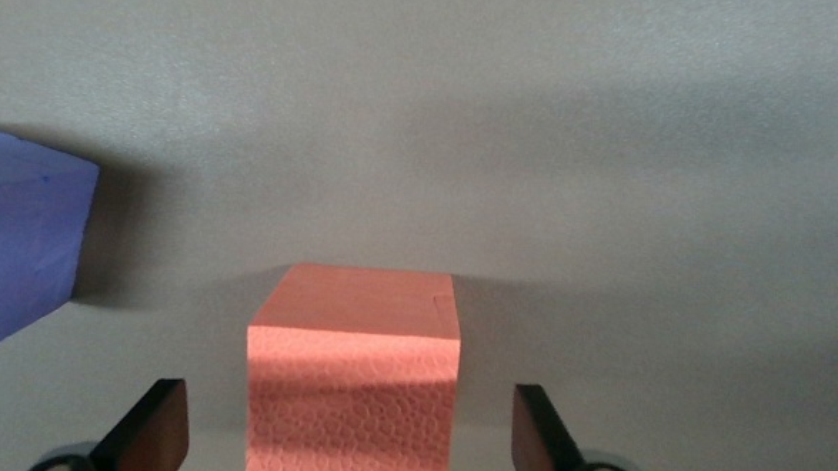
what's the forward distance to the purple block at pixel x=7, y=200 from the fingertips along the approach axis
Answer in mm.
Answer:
~7mm
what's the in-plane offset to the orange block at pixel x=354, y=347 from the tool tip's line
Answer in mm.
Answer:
right: 2mm and up: 24mm
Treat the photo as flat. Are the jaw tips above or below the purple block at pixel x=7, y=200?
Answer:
below
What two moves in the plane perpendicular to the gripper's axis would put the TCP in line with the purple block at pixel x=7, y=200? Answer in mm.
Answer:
left: 104mm and up: 63mm
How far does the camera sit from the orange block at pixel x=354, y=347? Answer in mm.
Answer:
~152mm
